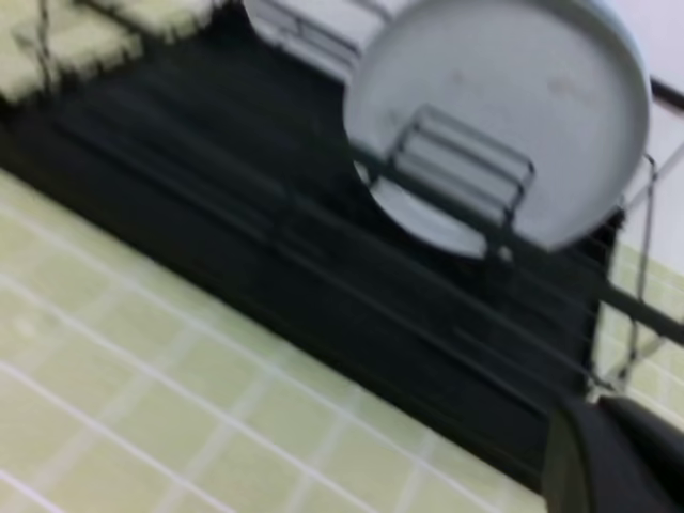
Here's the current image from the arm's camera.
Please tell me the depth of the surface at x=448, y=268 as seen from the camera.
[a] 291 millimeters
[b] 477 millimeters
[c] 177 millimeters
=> [b]
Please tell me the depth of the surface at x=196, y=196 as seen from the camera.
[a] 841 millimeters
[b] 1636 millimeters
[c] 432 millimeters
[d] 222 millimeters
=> [c]
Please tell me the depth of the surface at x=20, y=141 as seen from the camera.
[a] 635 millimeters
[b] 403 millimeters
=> [b]
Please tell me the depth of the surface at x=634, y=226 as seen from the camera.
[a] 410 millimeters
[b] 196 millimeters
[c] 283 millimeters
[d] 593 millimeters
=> [d]
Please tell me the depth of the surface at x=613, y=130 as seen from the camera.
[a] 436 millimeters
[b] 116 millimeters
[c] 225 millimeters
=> [a]
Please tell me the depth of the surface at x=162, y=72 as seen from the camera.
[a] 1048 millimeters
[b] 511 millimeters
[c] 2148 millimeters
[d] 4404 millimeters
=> [b]
